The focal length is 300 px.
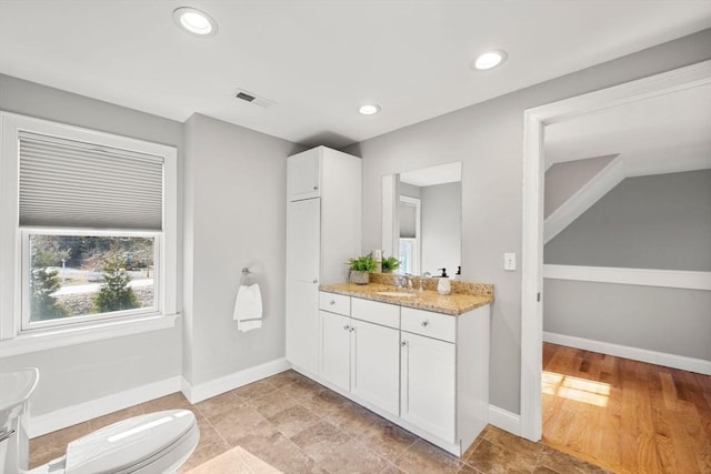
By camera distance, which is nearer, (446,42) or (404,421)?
(446,42)

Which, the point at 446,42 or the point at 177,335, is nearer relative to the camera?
the point at 446,42

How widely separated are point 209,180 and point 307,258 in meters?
1.06

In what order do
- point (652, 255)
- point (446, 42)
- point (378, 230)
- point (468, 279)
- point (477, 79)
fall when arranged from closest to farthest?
point (446, 42) → point (477, 79) → point (468, 279) → point (378, 230) → point (652, 255)

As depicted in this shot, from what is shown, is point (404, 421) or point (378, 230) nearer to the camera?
point (404, 421)

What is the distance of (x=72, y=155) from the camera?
213 centimetres

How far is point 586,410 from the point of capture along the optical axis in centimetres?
229

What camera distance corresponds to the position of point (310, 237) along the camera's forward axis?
2.79 m

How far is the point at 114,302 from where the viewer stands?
234 centimetres

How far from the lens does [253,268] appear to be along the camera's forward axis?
9.18 ft

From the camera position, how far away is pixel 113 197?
90.5 inches

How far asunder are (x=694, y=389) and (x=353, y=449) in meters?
3.09

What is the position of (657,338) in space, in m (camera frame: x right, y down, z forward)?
(3.24, 1.09, 3.22)

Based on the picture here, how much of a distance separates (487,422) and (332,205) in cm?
206

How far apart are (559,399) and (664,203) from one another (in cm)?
269

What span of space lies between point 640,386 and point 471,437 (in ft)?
6.38

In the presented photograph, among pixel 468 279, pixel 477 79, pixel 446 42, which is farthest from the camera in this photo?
pixel 468 279

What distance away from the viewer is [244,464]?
174 cm

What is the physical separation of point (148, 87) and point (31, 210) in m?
1.11

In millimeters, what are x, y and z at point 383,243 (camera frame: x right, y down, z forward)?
(266, 63, 2824)

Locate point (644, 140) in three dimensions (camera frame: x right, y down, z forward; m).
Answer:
(2.62, -0.87, 2.72)

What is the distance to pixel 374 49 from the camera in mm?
1618

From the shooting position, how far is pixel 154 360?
8.05ft
